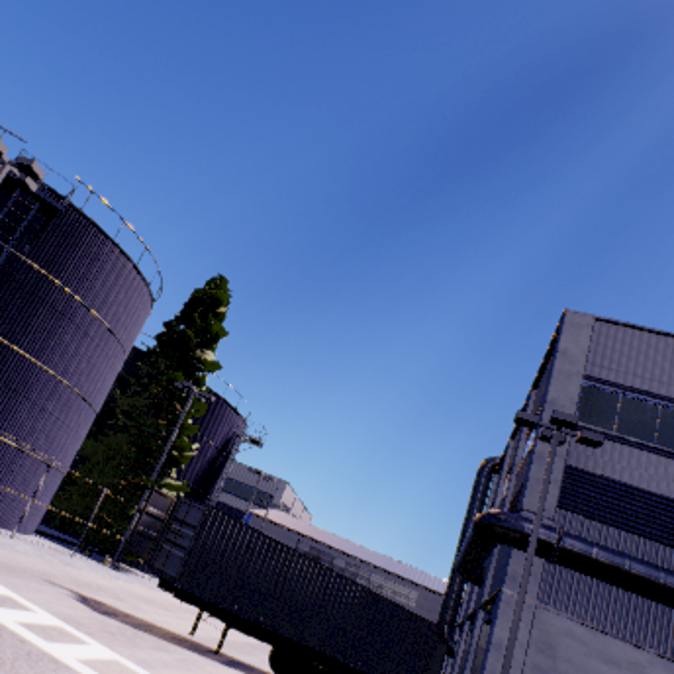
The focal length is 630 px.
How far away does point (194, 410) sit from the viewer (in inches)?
1433

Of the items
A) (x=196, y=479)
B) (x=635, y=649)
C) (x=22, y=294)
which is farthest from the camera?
(x=196, y=479)

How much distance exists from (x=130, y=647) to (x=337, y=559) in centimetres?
5536

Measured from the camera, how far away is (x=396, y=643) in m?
23.6

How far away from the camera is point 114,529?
105 feet

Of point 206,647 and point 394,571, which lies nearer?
point 206,647

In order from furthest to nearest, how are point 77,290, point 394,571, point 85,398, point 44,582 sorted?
1. point 394,571
2. point 85,398
3. point 77,290
4. point 44,582

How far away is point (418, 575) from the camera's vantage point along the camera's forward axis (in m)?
72.1

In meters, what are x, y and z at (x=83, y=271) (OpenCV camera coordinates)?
(-10.68, -2.74, 24.63)

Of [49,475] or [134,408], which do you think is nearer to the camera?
[49,475]

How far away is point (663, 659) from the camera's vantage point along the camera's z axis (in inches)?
800

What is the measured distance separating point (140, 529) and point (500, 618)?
36.6 ft

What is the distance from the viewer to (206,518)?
62.2ft

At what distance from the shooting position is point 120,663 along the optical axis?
12.1m

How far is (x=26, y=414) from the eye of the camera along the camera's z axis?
76.4 feet

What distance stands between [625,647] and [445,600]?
23.4 metres

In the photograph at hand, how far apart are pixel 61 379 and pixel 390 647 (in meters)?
15.8

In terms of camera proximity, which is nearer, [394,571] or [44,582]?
[44,582]

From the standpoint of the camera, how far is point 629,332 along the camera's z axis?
24.5m

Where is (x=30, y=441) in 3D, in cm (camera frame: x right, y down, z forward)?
(-1238, 422, 2380)

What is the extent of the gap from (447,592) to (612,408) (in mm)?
23663

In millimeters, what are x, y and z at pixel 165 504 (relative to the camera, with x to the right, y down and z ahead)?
(-5726, 5430, 20322)

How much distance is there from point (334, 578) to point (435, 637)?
5.29 metres
